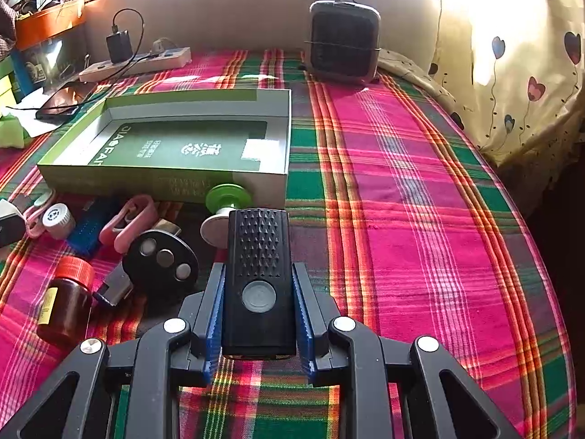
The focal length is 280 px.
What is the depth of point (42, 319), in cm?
11.3
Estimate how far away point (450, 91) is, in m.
0.473
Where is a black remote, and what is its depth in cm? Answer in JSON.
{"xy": [258, 317], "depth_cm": 9.5}
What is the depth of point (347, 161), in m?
0.254
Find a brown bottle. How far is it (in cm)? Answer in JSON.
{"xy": [66, 303], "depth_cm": 12.6}
